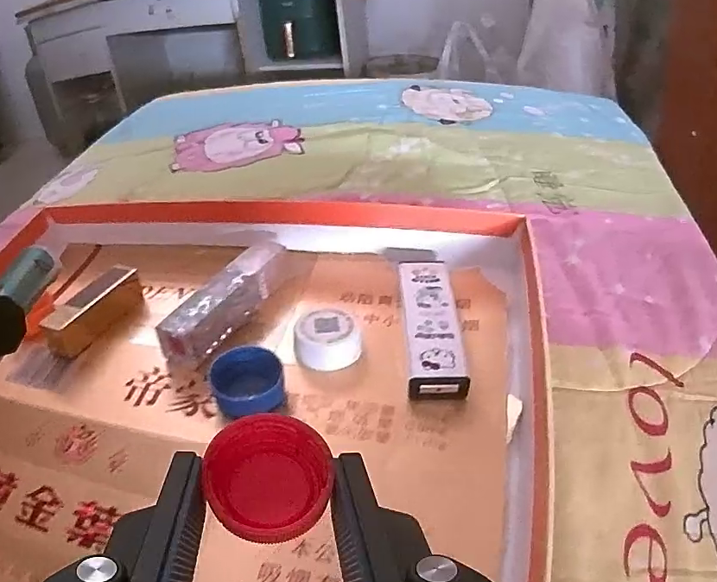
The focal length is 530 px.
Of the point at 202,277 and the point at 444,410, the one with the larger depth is the point at 202,277.
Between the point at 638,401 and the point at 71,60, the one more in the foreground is the point at 638,401.
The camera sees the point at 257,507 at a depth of 109 mm.
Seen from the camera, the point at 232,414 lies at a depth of 202 mm.
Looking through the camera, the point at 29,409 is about 209 mm away.
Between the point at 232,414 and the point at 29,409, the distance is 103 mm.
